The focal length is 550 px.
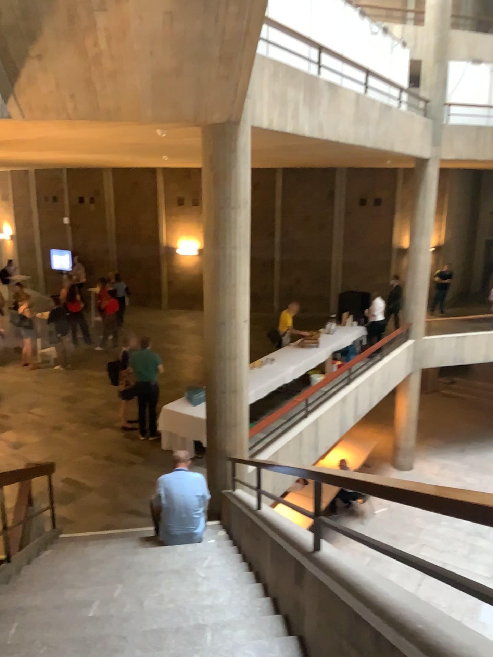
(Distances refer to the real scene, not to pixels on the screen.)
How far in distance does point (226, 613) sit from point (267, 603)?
301mm

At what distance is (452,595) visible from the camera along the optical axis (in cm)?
177

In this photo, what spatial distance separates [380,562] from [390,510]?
21cm

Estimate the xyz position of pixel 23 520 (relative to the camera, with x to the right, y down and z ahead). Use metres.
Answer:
(-1.94, 1.74, 4.80)

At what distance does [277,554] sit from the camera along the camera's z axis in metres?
3.28

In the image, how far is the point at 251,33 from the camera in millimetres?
4496

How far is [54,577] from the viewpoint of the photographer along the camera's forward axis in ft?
13.7

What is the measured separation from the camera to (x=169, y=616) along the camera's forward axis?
319cm

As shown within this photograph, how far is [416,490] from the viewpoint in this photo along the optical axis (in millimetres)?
1539

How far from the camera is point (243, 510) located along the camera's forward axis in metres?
4.48

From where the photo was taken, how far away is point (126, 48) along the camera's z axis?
14.6 feet

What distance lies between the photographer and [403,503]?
1.60m

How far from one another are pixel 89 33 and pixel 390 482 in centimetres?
414

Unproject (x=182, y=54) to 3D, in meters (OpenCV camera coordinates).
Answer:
(-0.52, -2.20, 4.53)

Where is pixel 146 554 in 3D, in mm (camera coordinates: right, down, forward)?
(-855, 2011, 4750)
